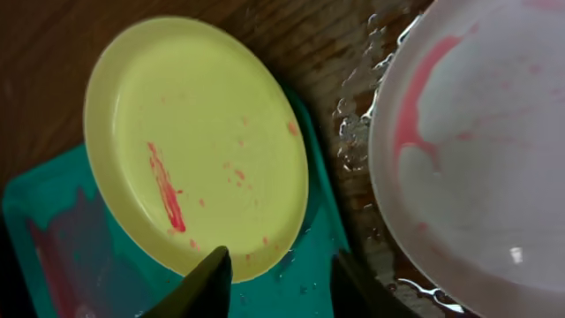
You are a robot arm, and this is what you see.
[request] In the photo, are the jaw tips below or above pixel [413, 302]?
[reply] above
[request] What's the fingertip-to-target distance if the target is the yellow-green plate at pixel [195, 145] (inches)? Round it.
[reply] approx. 6 in
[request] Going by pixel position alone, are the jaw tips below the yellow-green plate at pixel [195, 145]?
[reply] yes
